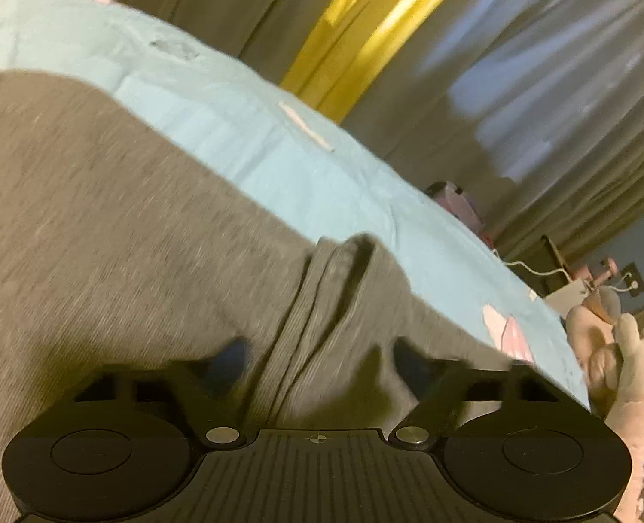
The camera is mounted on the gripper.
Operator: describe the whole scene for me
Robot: A dark gripper is at the bottom of the frame, over a grey-brown cloth with a raised fold between its fingers. The cloth lies on a light blue sheet, and behind it hang greyish curtains with a bright yellow strip. On the right are some pinkish, soft-looking items and a white cable.
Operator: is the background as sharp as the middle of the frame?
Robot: no, it's softer and a bit blurry
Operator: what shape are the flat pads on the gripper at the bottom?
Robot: round discs
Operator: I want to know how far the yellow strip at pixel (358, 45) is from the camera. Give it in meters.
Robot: The depth is 0.801 metres.
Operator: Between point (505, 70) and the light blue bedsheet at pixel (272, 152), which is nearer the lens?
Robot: It's the light blue bedsheet at pixel (272, 152).
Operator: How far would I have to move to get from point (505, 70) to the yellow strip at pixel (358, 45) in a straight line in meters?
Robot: 0.498 metres
